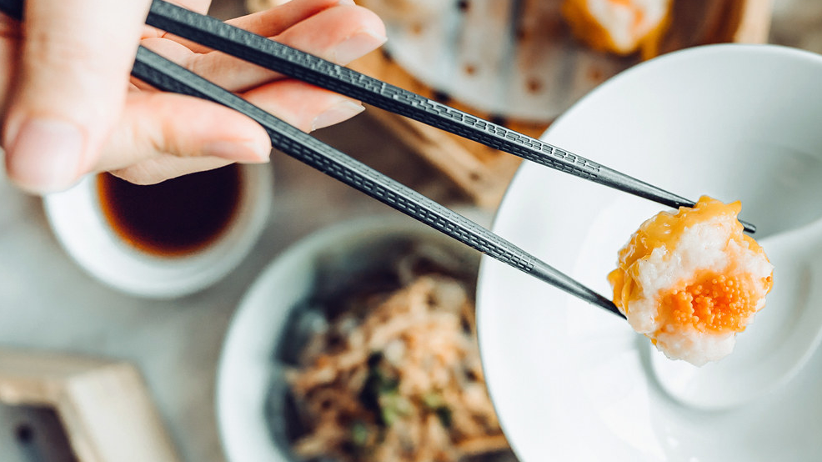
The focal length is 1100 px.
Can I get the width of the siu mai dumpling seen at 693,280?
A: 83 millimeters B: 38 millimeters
B
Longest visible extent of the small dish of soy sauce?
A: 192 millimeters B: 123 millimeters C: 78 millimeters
C
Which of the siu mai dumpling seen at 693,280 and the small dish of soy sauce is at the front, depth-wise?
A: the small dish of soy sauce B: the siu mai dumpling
B
